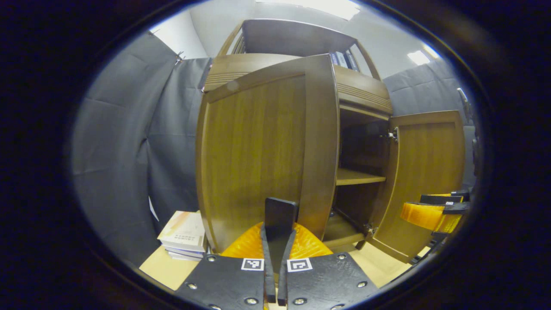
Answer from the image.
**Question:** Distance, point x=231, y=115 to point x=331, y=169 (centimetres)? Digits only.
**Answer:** 19.4

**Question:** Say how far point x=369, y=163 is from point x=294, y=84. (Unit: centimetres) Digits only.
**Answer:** 50.6

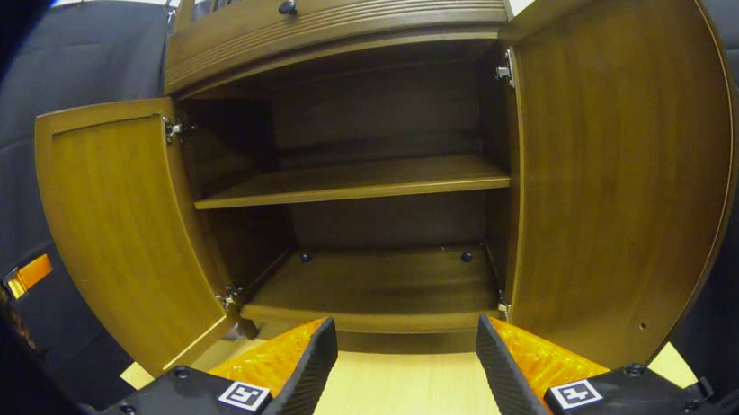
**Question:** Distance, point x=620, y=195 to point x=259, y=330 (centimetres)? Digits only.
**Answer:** 74.4

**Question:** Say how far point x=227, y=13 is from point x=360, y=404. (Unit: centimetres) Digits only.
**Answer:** 76.2

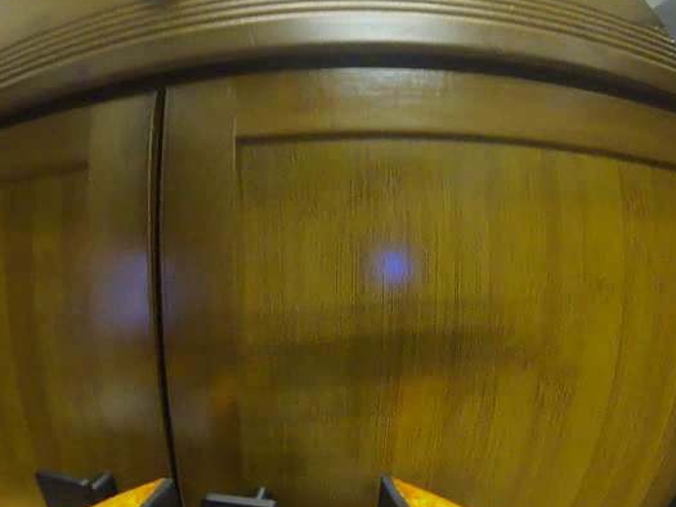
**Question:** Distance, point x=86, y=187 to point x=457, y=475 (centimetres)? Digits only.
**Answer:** 21.1

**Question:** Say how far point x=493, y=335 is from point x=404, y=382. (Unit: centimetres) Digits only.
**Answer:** 3.9

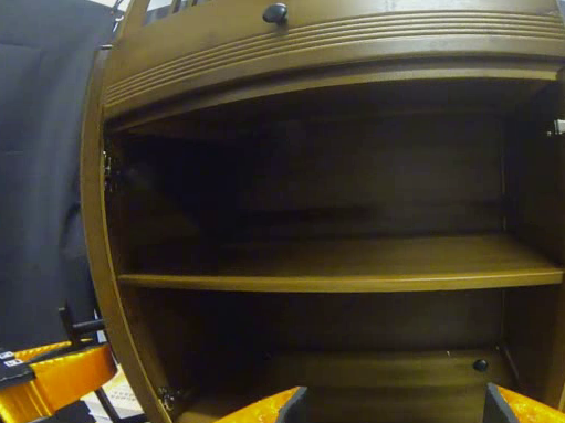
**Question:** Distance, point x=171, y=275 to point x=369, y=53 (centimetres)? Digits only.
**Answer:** 35.6

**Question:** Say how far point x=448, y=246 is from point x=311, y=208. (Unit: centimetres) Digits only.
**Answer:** 30.0

